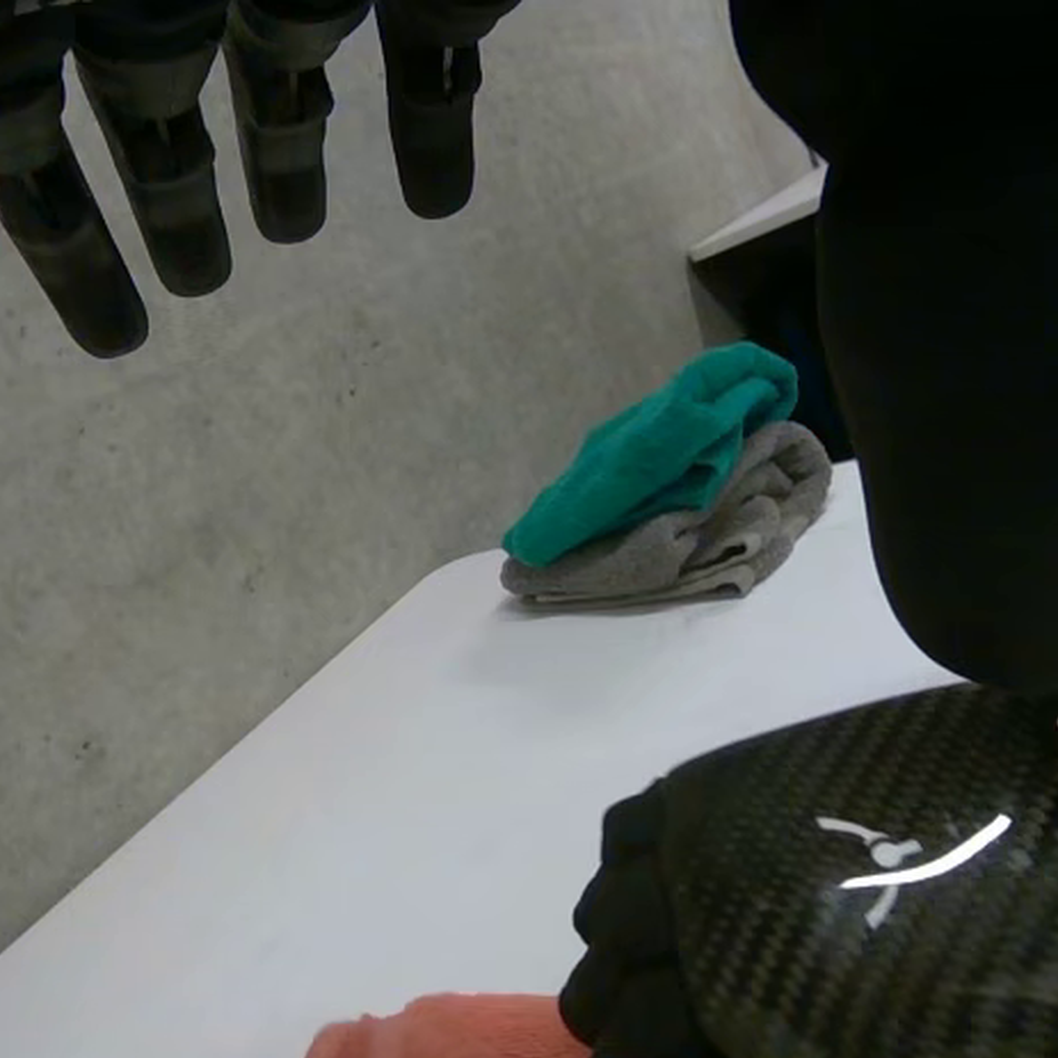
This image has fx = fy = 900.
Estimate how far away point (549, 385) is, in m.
1.240
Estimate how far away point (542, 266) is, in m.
1.278
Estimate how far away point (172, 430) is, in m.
0.769
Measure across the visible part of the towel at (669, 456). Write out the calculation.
Real size ≈ 23.0 cm
Endpoints: (518, 558), (793, 373)
Size in pixels = √((793 − 518)² + (558 − 373)²) = 331 px
